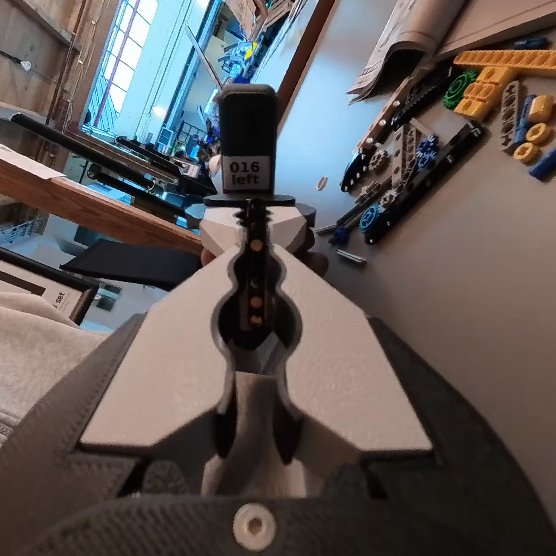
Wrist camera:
Need depth of the open booklet near (x=400, y=33) from the camera. [centimetres]
Answer:
24.9
The long yellow beam near (x=536, y=63) — depth (centimetres)?
Answer:
16.4
the depth at the green gear near (x=460, y=89) (centimetres)?
Answer:
20.9
ok so the point at (x=308, y=163) and the point at (x=460, y=66), which one is further away from the camera in this shot
Answer:
point at (x=308, y=163)
Could you work out the distance between the long yellow beam near (x=536, y=63) and the green gear near (x=460, y=89) (centimetres)?
Answer:
4.8
How far into the scene is the point at (x=540, y=132), counting from the camera (centimetres)?
Answer:
15.2
How far is the point at (x=518, y=401) from the open booklet near (x=400, y=33) (centimetres)?
Answer:
24.1
Can you tell if the point at (x=368, y=10) is more than 80 centimeters away from the camera?
Answer:
No.
